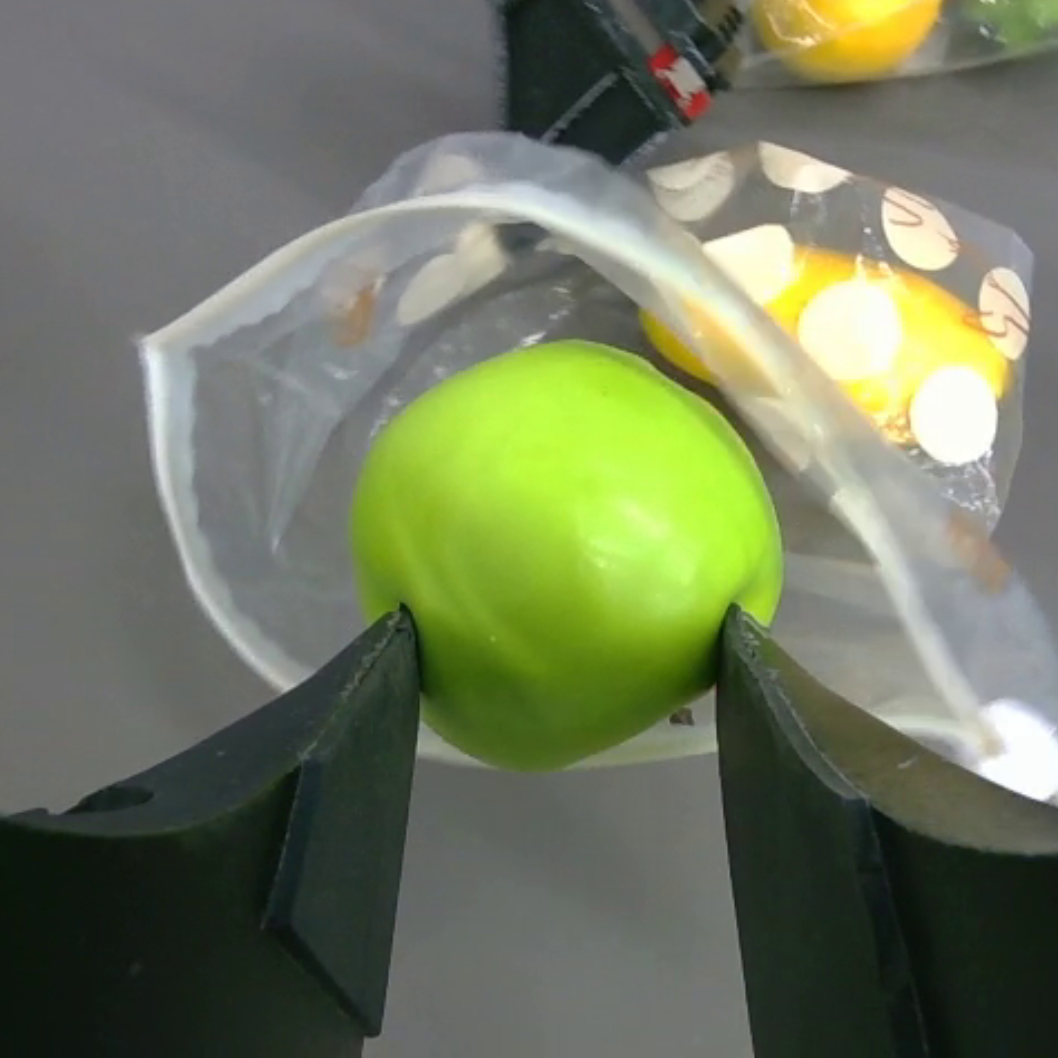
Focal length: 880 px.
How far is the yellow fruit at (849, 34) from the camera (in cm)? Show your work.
True size ≈ 6.7 cm
Opposite edges: (760, 34), (927, 34)
Apparent size = 927 − 760 = 167 px
Depth = focal length × true size / apparent size = 880 × 6.7 / 167 = 35.3 cm
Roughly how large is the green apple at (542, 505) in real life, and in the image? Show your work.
True size ≈ 6.8 cm
Opposite edges: (467, 371), (661, 717)
Apparent size = √((661 − 467)² + (717 − 371)²) = 397 px
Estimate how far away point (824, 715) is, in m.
0.098
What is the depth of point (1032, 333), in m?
0.337
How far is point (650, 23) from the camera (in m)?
0.235
